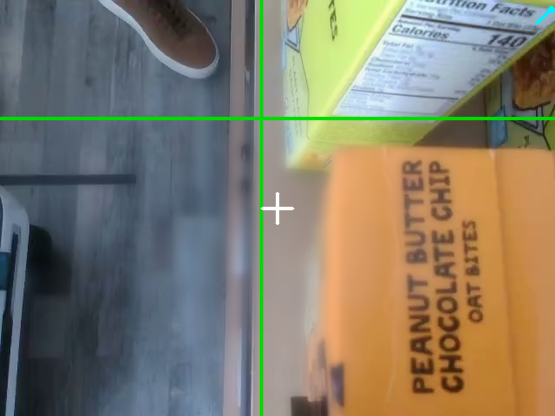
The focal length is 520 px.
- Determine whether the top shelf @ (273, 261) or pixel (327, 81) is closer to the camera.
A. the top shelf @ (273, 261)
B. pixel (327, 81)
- B
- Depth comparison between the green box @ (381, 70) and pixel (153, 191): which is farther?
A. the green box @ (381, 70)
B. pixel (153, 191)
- B
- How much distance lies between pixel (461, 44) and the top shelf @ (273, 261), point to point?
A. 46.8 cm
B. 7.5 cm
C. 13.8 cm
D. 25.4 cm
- C
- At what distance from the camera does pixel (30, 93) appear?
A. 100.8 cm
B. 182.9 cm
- A
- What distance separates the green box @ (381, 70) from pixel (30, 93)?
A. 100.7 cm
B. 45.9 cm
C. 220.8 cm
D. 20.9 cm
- A
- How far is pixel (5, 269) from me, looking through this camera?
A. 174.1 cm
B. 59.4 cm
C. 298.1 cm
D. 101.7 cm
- B
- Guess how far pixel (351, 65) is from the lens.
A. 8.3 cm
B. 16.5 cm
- B
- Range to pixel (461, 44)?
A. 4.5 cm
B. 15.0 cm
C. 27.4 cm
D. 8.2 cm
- B
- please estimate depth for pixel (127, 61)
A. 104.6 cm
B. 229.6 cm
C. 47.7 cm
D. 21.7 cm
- A
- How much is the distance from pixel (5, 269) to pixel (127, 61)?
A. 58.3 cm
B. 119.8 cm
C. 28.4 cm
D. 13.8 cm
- A
